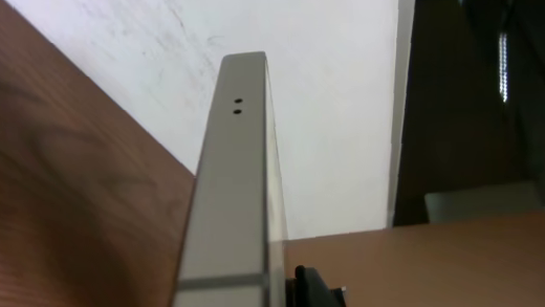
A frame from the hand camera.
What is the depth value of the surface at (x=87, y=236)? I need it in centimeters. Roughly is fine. 37 cm
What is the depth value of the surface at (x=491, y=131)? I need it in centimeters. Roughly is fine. 97 cm
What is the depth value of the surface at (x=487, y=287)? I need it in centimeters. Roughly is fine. 77 cm
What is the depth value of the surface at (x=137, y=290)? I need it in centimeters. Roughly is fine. 44 cm
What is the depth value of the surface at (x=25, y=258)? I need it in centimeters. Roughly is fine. 30 cm
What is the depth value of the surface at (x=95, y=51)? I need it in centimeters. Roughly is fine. 38 cm
